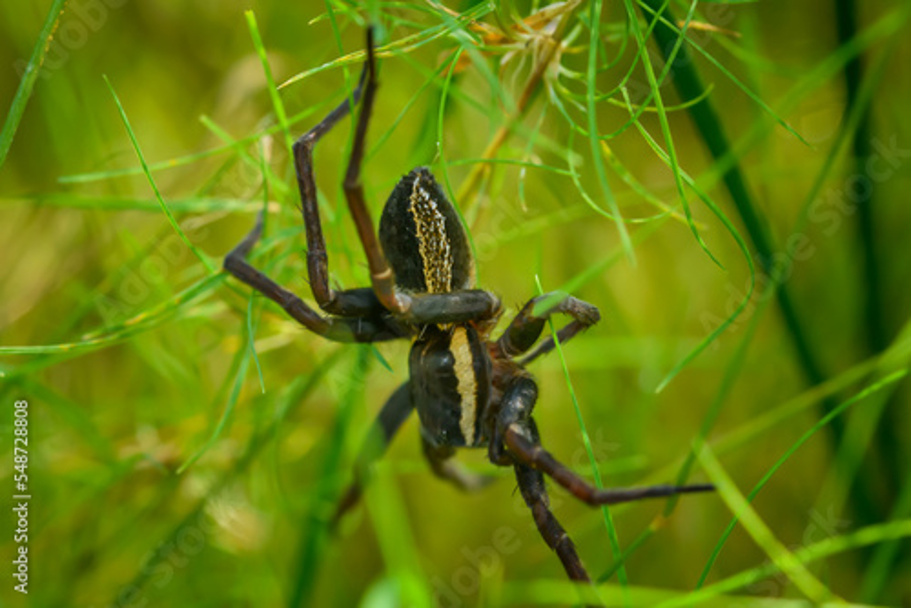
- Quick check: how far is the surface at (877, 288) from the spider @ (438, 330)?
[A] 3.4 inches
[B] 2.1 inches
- [B]
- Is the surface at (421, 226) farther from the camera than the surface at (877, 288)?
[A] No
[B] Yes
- [A]
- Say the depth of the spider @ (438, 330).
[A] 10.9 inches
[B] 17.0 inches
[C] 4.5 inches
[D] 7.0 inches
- [C]
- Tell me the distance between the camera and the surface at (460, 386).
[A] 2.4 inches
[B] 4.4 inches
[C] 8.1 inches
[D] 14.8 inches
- [B]
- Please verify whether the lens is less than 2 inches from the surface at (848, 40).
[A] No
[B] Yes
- [A]
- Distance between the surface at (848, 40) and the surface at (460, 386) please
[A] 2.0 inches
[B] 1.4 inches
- [A]
